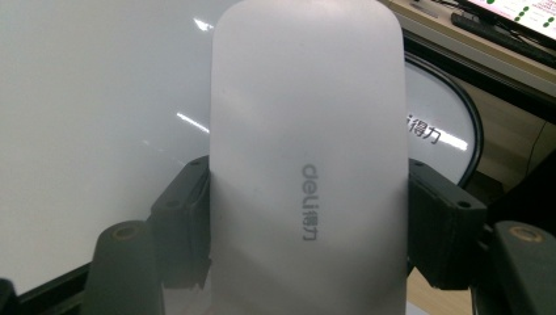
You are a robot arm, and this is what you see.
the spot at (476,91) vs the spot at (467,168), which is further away spot at (476,91)
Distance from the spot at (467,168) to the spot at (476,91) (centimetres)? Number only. 137.0
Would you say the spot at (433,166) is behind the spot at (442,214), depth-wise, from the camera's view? Yes
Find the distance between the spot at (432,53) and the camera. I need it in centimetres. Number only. 84.6
